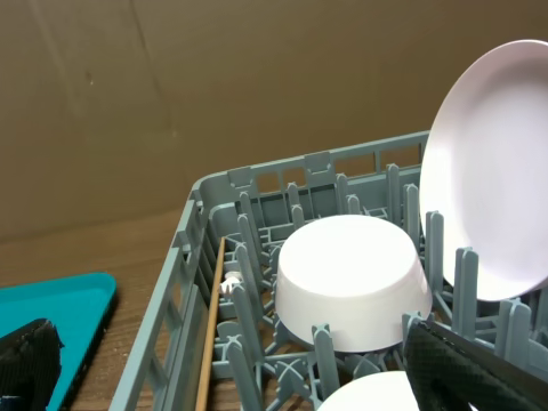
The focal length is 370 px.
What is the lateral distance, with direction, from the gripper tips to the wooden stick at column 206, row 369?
21 mm left to line up with the wooden stick at column 206, row 369.
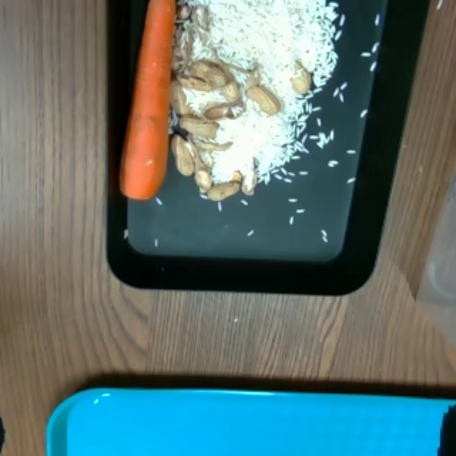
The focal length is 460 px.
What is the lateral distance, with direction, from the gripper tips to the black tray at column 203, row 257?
16 mm left to line up with the black tray at column 203, row 257.
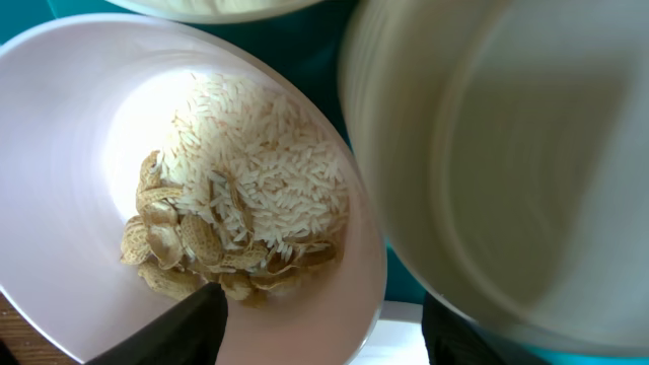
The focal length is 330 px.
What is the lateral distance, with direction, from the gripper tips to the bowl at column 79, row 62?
64 mm left to line up with the bowl at column 79, row 62.
